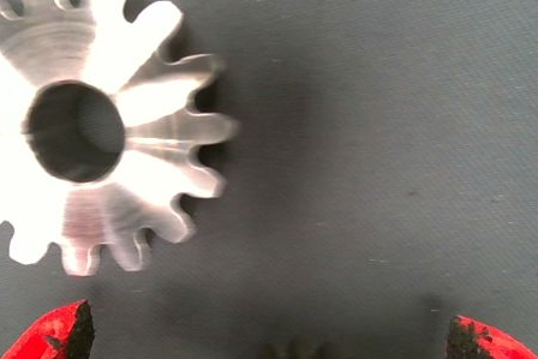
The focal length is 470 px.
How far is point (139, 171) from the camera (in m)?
0.078
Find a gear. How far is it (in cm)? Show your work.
Location: (23, 159)
Endpoints: (2, 221), (154, 4)
Size in pixels = √((154 - 2)² + (221 - 4)²) = 265 px
Real size ≈ 4.4 cm
Depth = focal length · real size / size in pixels = 470 · 4.4 / 265 = 7.8 cm
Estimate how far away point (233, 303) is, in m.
0.118
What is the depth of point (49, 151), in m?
0.083
